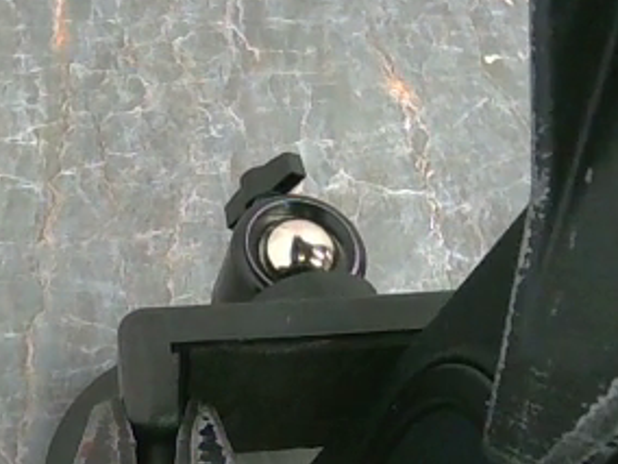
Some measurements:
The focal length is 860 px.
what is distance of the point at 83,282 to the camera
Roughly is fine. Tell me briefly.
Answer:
Maybe 347 millimetres.
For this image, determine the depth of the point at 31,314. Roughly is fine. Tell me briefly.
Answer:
It's roughly 334 millimetres from the lens.
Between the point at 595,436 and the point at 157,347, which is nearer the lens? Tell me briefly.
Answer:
The point at 595,436 is the nearer one.
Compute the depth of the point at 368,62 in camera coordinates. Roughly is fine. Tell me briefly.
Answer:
Estimated at 447 millimetres.
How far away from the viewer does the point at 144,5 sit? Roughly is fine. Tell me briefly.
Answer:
Close to 438 millimetres.
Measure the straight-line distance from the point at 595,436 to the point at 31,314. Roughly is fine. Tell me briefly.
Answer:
roughly 289 millimetres
